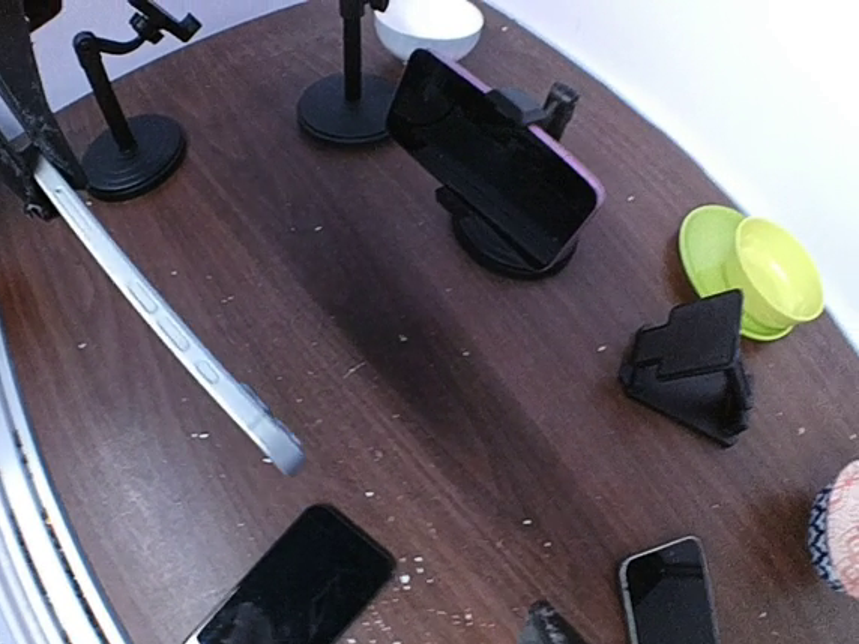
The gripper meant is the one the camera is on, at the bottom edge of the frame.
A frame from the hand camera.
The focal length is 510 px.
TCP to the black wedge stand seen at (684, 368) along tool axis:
219 millimetres
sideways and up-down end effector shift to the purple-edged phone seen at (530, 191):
Right 77 millimetres, then up 65 millimetres
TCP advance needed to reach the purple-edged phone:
216 millimetres
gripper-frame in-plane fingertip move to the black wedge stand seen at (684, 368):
Right 202 millimetres, then down 45 millimetres
